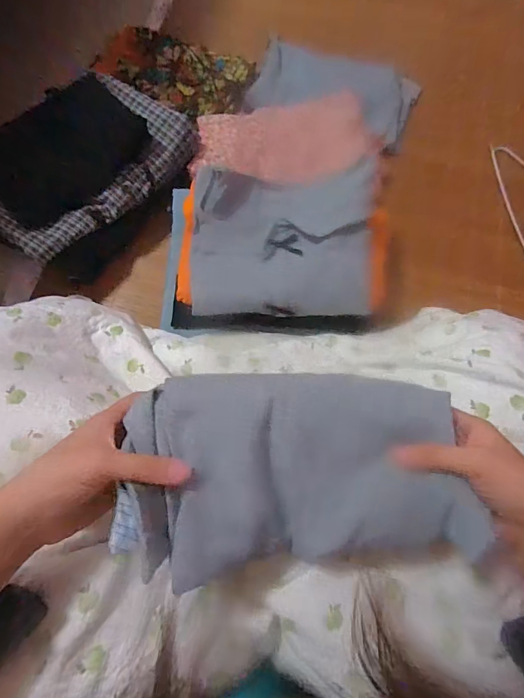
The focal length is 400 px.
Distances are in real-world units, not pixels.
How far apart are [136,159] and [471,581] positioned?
651mm

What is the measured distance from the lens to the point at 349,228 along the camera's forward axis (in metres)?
0.522

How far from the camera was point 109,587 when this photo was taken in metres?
0.319

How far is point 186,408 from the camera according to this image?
0.325 m

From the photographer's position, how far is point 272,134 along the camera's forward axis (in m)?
0.657

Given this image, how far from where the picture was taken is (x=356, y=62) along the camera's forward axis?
2.536 ft

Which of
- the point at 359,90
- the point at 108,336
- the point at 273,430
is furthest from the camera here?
the point at 359,90

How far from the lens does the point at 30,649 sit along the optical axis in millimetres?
292

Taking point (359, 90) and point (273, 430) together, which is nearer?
point (273, 430)

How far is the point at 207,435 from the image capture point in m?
0.318

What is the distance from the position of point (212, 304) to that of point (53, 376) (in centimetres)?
21.0

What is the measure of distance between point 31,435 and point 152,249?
401 mm

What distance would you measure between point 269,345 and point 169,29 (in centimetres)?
71.7

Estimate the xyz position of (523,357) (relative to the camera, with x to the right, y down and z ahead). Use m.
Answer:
(0.269, 0.009, 0.409)

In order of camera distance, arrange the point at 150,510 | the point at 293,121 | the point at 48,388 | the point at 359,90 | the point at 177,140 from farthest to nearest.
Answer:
the point at 359,90, the point at 293,121, the point at 177,140, the point at 48,388, the point at 150,510

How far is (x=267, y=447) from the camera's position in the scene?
315mm

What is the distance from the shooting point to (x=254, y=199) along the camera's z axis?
53.8cm

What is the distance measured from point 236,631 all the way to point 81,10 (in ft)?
3.027

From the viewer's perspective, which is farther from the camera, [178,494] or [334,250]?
[334,250]

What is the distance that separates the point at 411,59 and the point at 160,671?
3.431ft

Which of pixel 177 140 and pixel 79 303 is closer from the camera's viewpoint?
pixel 79 303

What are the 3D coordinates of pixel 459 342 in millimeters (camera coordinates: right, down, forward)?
(225, -8, 453)

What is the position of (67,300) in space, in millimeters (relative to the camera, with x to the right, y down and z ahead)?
(-236, -59, 484)
